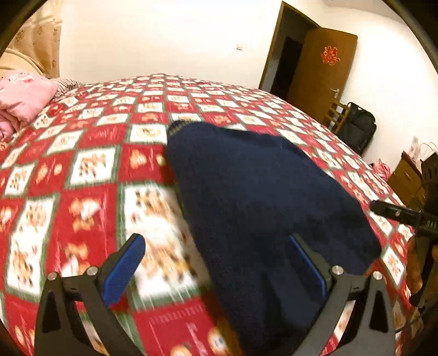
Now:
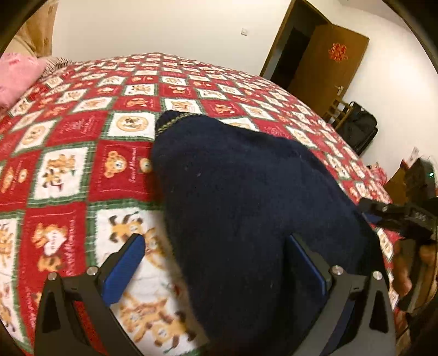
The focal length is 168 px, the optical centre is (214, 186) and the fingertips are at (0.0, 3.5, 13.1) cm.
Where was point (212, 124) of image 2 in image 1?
[212, 128]
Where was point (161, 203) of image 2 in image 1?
[174, 186]
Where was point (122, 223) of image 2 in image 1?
[145, 196]
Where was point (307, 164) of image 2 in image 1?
[293, 157]
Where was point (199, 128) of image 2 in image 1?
[201, 132]
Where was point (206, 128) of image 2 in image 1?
[207, 131]
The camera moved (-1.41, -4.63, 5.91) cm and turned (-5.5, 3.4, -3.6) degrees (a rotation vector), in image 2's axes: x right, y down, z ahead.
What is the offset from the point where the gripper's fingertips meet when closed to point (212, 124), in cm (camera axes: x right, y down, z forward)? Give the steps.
In image 1: (212, 128)
Lens distortion: too large to triangulate
Depth ≈ 16.8 cm
Right of the camera ≈ -0.2 cm
Down from the camera ≈ -6.5 cm
From the fingertips = (right, down, depth) - fingertips = (-0.2, -6.5, 16.8) - (0.0, 3.5, 13.1) = (-0.2, -10.0, 3.7) cm
If I closed now, would that point be between the fingertips? no
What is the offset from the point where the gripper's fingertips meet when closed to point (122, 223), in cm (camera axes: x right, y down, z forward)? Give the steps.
In image 1: (145, 196)
Lens distortion: too large to triangulate
Depth ≈ 13.4 cm
Right of the camera ≈ -8.4 cm
Down from the camera ≈ 3.4 cm
From the fingertips = (right, down, depth) - fingertips = (-8.4, 3.4, 13.4) - (0.0, 3.5, 13.1) = (-8.4, -0.1, 0.3) cm
If I closed now, would that point be between the fingertips? no
